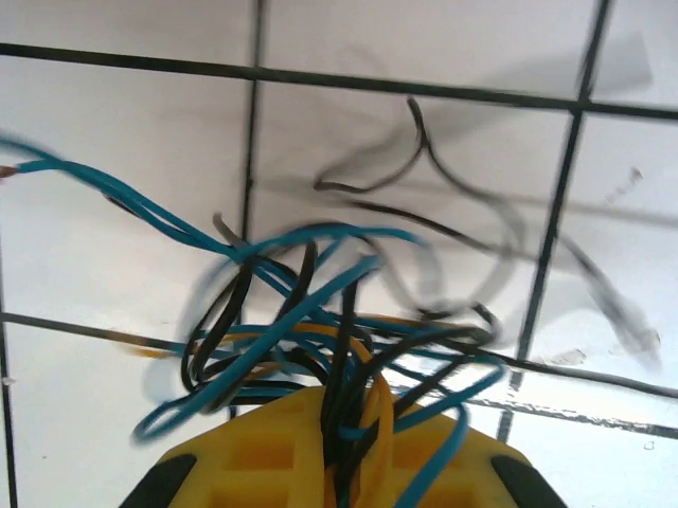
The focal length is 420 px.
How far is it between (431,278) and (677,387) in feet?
0.289

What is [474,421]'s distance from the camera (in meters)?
0.149

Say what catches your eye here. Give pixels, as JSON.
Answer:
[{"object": "cables", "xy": [307, 318]}]

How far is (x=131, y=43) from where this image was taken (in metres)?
0.137

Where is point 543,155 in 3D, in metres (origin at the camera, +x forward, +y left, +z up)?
(0.127, -0.063, 0.031)

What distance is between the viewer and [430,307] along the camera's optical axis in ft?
0.467

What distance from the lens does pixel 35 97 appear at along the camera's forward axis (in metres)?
0.146

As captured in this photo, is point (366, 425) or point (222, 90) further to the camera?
point (222, 90)

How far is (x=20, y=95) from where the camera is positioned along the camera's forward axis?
0.480 feet

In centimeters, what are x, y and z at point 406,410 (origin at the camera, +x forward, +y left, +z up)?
(8.0, -1.3, -2.9)

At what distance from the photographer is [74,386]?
170 mm

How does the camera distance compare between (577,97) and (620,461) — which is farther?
(620,461)

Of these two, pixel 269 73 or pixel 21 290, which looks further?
pixel 21 290

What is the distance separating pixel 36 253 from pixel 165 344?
6.1 centimetres

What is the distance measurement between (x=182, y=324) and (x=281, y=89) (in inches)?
3.60

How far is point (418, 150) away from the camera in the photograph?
0.433 ft

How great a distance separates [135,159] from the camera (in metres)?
0.146

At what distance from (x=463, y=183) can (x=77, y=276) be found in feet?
0.475
